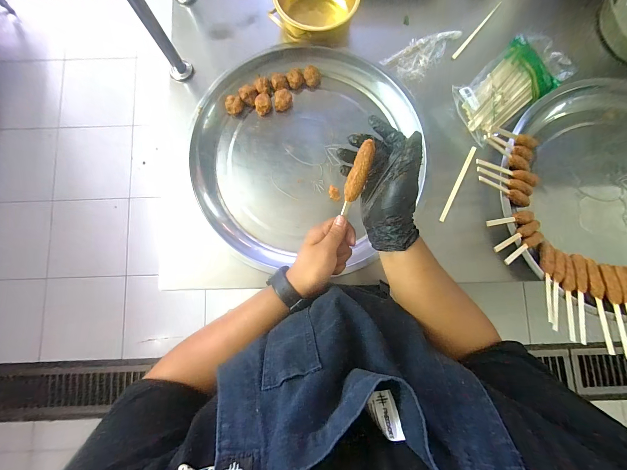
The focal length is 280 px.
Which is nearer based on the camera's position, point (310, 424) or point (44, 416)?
point (310, 424)

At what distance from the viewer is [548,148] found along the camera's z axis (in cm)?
59.1

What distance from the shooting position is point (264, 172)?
58.2 cm

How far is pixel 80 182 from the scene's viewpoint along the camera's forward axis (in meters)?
1.51

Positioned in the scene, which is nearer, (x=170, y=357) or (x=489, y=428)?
(x=489, y=428)

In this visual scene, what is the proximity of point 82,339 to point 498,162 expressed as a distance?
1.97 meters

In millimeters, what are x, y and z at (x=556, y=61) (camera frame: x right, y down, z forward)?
(531, -379, 602)

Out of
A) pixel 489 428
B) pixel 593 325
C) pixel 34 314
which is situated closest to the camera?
pixel 489 428

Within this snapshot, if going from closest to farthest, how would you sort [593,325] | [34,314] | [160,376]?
[160,376] < [593,325] < [34,314]

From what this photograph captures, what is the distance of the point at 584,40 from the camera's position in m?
0.66

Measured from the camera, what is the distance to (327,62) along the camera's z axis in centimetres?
60.0

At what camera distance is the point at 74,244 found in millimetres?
1473

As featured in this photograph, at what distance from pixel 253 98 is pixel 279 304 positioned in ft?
1.49

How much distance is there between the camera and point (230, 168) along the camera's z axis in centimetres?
57.2

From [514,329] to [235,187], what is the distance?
586mm

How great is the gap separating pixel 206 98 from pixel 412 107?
1.412 feet

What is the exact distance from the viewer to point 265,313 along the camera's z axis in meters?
0.36

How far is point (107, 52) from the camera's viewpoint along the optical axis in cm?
161.0

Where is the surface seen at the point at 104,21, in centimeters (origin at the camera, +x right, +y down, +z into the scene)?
(-126.3, -129.0, 166.4)

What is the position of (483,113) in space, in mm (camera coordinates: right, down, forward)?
(367, -261, 593)

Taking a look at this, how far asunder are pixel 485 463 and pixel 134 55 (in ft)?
7.07

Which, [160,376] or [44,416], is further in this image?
[44,416]

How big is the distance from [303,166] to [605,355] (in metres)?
0.66
